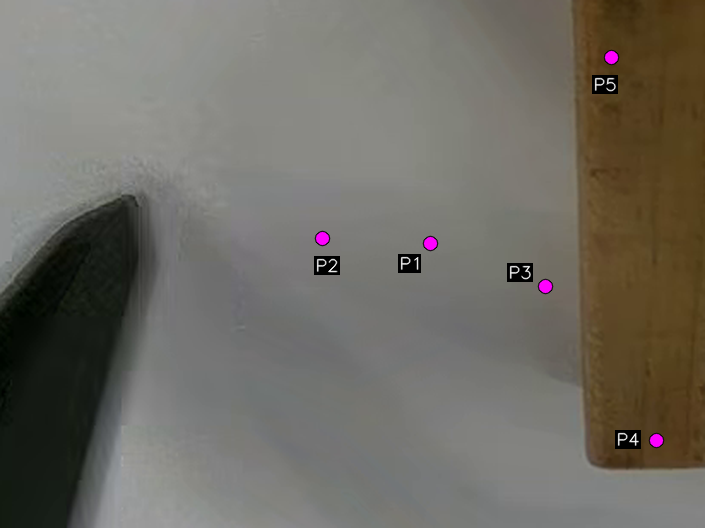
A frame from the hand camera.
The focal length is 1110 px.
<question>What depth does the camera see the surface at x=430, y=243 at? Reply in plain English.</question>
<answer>The distance between the lens and the surface at x=430, y=243 is 12.7 cm.</answer>
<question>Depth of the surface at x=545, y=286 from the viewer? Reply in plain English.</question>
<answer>The scene depth at the surface at x=545, y=286 is 12.7 cm.</answer>
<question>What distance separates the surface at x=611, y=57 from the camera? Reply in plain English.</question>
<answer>The estimated depth of the surface at x=611, y=57 from the camera is 9.8 cm.</answer>
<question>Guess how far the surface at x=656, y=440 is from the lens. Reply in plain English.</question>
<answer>The distance between the lens and the surface at x=656, y=440 is 11.9 cm.</answer>
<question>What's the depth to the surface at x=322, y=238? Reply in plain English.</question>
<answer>Measured from the camera, the surface at x=322, y=238 is 12.9 cm away.</answer>
